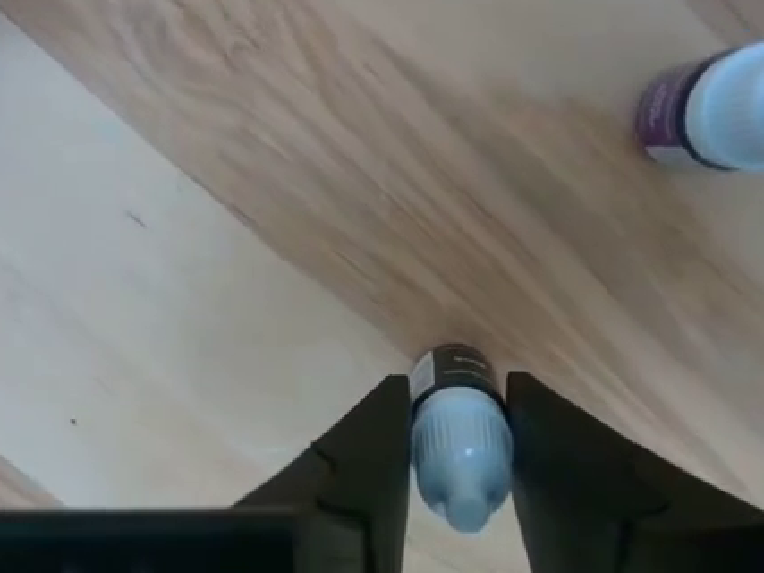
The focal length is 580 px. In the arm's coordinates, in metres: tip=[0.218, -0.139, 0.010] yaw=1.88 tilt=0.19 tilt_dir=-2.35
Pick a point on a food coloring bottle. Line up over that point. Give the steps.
Food coloring bottle: pixel (458, 444)
Spot straight below the gripper: (464, 404)
Error right in the picture ~ -0.001 m
Error up in the picture ~ 0.003 m
Picture right, in the arm's axes = (cos(yaw), sin(yaw)) = (cos(1.88), sin(1.88)) = (-0.304, 0.953)
Picture up, in the arm's axes = (-sin(yaw), cos(yaw)) = (-0.953, -0.304)
Move = error right * picture right + error up * picture up = -0.001 * (-0.304, 0.953) + 0.003 * (-0.953, -0.304) = (-0.003, -0.002) m
New position = tip + move = (0.218, -0.139) + (-0.003, -0.002) = (0.215, -0.141) m
Distance to move = sqrt((-0.003)**2 + (-0.002)**2) = 0.004 m
Already lined up (within 0.02 m)? 0.004 < 0.02, so yes
